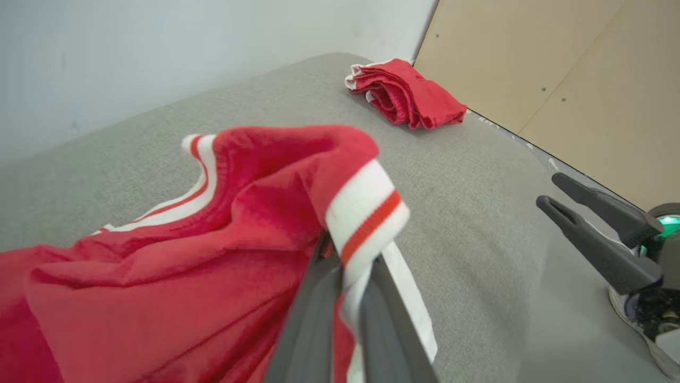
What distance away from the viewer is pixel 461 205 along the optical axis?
294mm

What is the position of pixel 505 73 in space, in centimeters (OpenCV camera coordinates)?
(68.3, -44.4, 105.4)

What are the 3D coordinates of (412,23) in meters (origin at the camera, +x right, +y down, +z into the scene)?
(0.291, -0.625, 1.022)

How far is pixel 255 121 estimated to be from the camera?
0.307m

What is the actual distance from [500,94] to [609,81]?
1.148ft

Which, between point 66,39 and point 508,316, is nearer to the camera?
point 508,316

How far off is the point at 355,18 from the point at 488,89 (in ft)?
2.314

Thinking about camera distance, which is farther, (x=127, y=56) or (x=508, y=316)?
(x=127, y=56)

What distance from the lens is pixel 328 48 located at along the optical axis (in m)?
0.732

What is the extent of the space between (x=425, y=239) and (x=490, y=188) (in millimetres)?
153

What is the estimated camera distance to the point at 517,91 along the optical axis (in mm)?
1062

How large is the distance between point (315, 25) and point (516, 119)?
0.965m

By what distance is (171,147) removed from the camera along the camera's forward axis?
26.3 cm

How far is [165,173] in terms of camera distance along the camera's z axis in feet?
0.784

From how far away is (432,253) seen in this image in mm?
237

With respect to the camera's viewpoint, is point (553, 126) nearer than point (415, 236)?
No

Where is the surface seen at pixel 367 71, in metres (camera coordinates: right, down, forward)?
(0.039, -0.152, 0.358)

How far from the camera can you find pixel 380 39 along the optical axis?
0.908 meters

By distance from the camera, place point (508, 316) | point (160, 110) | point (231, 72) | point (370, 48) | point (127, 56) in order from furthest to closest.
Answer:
point (370, 48), point (231, 72), point (127, 56), point (160, 110), point (508, 316)

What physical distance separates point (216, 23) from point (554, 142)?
4.258ft

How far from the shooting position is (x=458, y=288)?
22.3 cm

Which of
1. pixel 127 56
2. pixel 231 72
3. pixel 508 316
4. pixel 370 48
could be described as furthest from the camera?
pixel 370 48

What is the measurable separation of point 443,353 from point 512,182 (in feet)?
0.893
